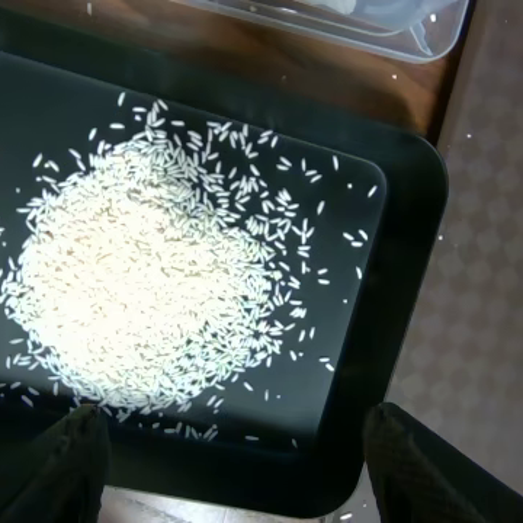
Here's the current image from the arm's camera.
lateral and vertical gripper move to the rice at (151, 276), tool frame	40 mm left / 39 mm down
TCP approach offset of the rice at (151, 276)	139 mm
